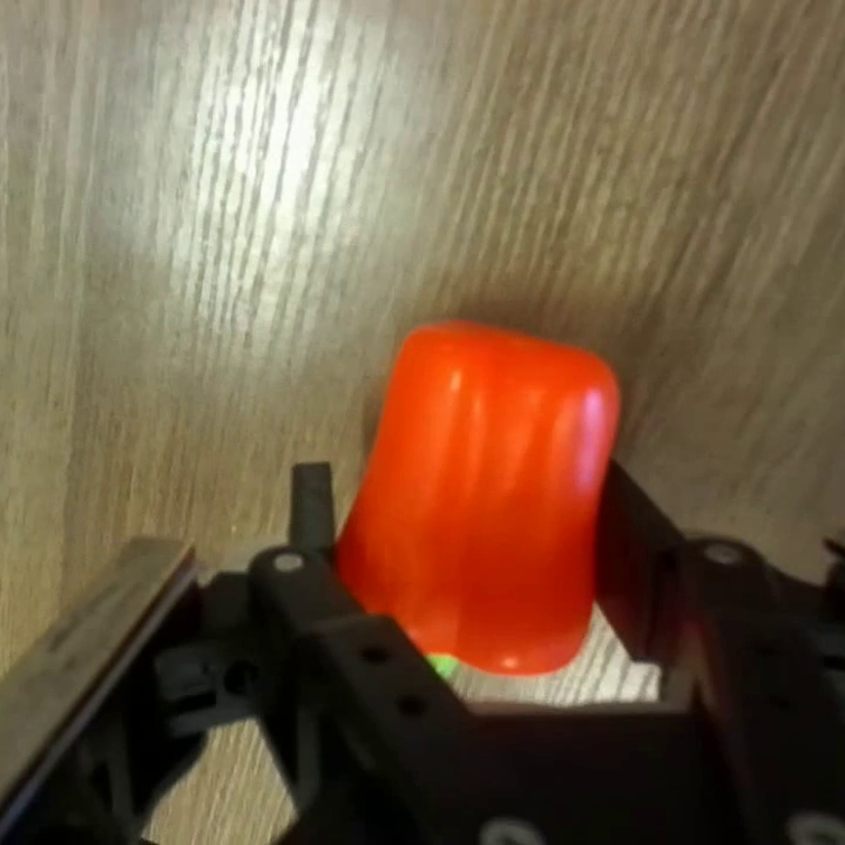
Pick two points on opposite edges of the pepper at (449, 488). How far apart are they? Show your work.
Real size ≈ 4.1 cm
Edge pixels: (367, 467), (595, 527)
Apparent size = √((595 - 367)² + (527 - 467)²) = 236 px
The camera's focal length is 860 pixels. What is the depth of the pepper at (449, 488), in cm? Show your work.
Distance from the camera = focal length · real size / apparent size = 860 · 4.1 / 236 = 14.9 cm
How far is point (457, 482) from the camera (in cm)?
14.7
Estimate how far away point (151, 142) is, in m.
0.176
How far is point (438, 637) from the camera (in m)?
0.149
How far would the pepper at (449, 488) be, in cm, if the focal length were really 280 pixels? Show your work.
Distance from the camera = focal length · real size / apparent size = 280 · 4.1 / 236 = 4.9 cm
